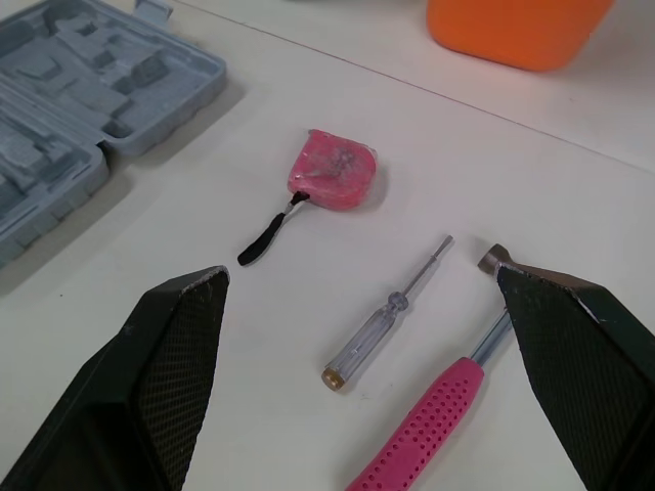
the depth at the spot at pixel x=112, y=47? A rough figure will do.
Approx. 36 cm.
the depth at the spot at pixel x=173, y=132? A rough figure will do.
Approx. 32 cm.
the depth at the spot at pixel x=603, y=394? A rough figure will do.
Approx. 6 cm.
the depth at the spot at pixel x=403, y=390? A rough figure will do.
Approx. 23 cm.
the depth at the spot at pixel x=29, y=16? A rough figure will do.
Approx. 35 cm.
